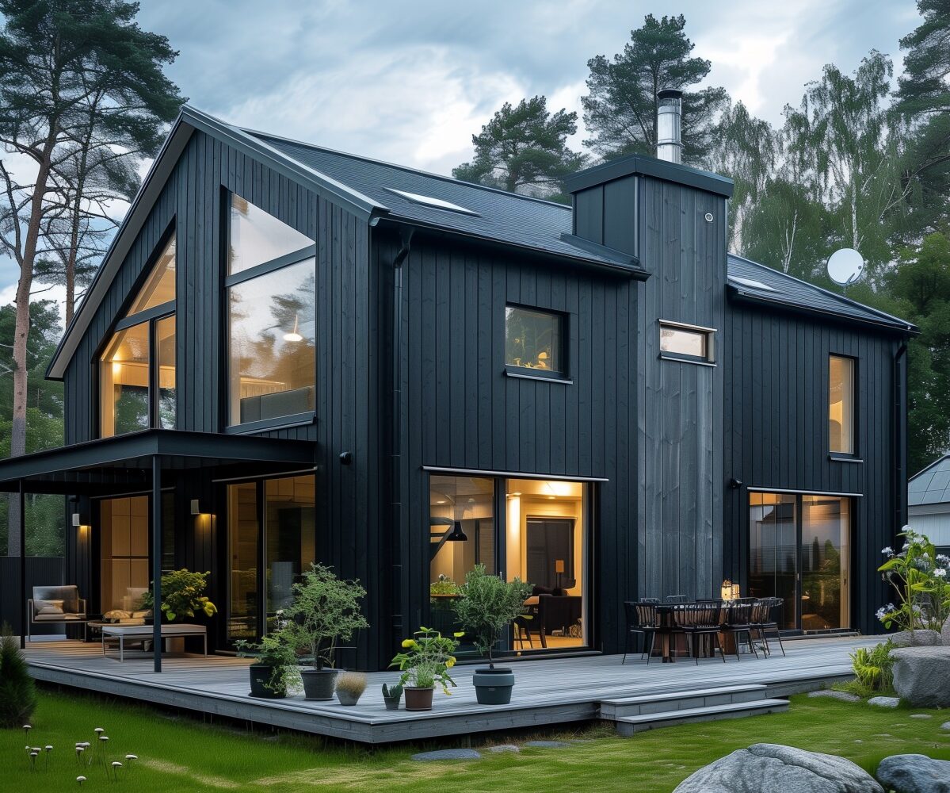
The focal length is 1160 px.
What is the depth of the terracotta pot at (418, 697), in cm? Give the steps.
Edges: (404, 698), (433, 698)
Physical size ≈ 19.6 cm
Size in pixels = 433 − 404 = 29 px
Depth = focal length × physical size ÷ size in pixels = 1160 × 19.6 ÷ 29 = 784.0 cm
